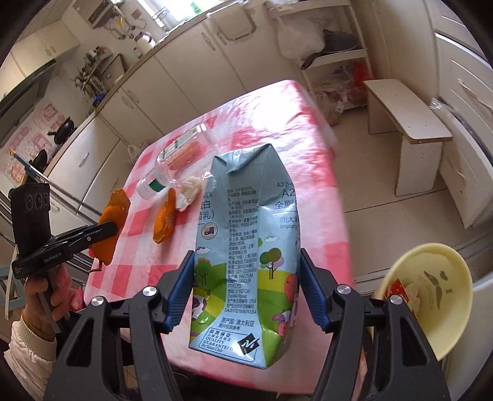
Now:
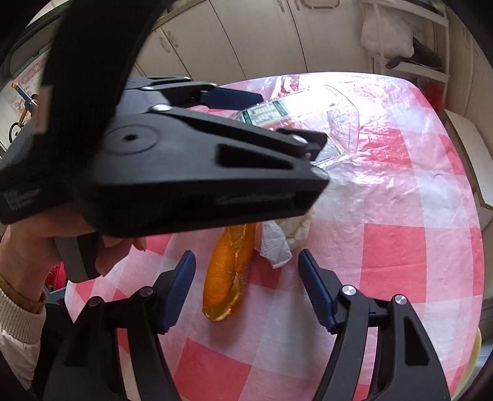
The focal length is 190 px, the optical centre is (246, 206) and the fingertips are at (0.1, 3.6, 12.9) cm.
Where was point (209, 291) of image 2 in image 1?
[155, 228]
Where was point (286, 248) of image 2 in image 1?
[185, 201]
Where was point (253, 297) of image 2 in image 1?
[177, 230]
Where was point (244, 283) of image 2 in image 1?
[169, 220]
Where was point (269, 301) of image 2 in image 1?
[183, 229]
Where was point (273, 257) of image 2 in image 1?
[179, 206]
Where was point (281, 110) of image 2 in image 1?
[176, 145]
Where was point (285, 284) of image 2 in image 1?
[189, 220]
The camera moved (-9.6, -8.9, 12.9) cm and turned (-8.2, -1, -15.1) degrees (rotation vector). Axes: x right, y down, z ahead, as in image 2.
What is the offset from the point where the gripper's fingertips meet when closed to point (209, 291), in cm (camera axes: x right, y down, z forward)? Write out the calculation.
In image 1: (155, 228)
Lens distortion: small
Without the rotation = (155, 228) rotated by (8.2, 1, 15.1) degrees = (160, 177)
Parallax in y = 177 - 291 = -114 px
Pixels from centre = 177 - 206 = -29 px
Depth = (focal length * move down - pixels from centre * move ahead) / parallax = (190 * (-8.9) - (-29) * 12.9) / (-114) = (-1691 - (-374.1)) / (-114) = -1316.9 / (-114) = 11.6 cm
Right of the camera ≈ -2.5 cm
Down from the camera ≈ 5.6 cm
Offset = (right, down, depth) - fingertips = (-2.5, 5.6, 11.6) - (0.1, 3.6, 12.9) = (-2.6, 2.0, -1.3) cm
Would closing now pinch that exact spot? maybe
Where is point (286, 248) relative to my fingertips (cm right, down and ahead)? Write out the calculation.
In image 1: (185, 201)
Lens distortion: small
Without the rotation = (185, 201) rotated by (8.2, 1, 15.1) degrees = (194, 158)
Parallax in x = 194 - 286 = -92 px
Pixels from centre = 194 - 246 = -52 px
Depth = (focal length * move right - pixels from centre * move ahead) / parallax = (190 * (-9.6) - (-52) * 12.9) / (-92) = (-1824 - (-670.8)) / (-92) = -1153.2 / (-92) = 12.5 cm
Right of the camera = (x - centre x) * depth / focal length = (286 - 246) * 12.5 / 190 = 2.6 cm
Down from the camera = (y - centre y) * depth / focal length = (248 - 206) * 12.5 / 190 = 2.8 cm
Offset = (right, down, depth) - fingertips = (2.6, 2.8, 12.5) - (0.1, 3.6, 12.9) = (2.5, -0.8, -0.4) cm
Would closing now pinch that exact spot? maybe
